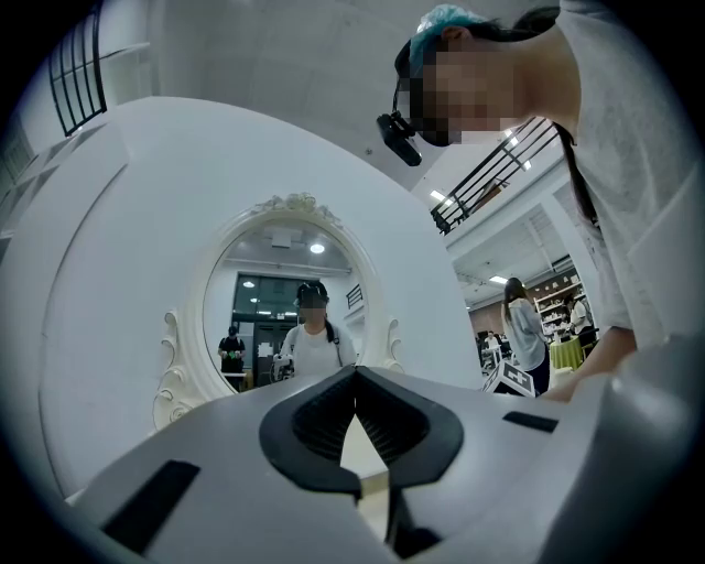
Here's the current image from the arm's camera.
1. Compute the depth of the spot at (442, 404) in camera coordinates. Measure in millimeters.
Approx. 55 mm
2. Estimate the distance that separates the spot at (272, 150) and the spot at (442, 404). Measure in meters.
Approx. 1.057 m
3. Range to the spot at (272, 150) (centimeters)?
Approx. 67.2 cm
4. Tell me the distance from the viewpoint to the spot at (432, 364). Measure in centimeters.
Approx. 52.9 cm
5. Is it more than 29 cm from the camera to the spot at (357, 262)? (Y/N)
Y
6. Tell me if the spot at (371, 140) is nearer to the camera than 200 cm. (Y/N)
N
